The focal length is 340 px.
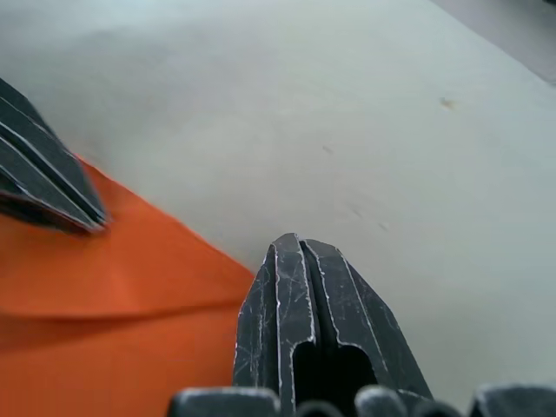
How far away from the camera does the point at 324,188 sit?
120mm

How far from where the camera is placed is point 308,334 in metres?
0.059

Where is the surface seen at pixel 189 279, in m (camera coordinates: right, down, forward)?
(-0.025, 0.021, 0.097)

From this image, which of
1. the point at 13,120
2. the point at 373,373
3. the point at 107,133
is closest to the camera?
the point at 373,373

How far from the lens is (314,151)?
0.418 feet

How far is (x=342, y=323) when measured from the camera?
61 mm

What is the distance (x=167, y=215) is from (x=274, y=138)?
0.049 m

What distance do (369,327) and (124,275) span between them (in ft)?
0.231

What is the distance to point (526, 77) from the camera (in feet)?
0.542

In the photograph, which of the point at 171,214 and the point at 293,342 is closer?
the point at 293,342

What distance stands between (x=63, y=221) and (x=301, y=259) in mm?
70

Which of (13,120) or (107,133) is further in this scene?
(107,133)

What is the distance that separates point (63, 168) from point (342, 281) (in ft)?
0.267

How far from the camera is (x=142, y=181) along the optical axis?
11.5cm

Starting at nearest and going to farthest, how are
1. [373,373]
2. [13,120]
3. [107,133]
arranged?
[373,373]
[13,120]
[107,133]

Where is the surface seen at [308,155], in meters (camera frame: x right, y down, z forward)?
(0.011, -0.019, 0.126)

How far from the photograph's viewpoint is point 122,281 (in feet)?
0.315

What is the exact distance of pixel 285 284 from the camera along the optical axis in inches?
2.67

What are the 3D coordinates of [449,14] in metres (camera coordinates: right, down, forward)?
(0.096, -0.107, 0.188)

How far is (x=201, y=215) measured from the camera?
110mm

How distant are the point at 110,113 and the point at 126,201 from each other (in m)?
0.039

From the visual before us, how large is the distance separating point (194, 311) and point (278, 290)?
3.7 centimetres

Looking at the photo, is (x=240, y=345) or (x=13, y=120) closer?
(x=240, y=345)
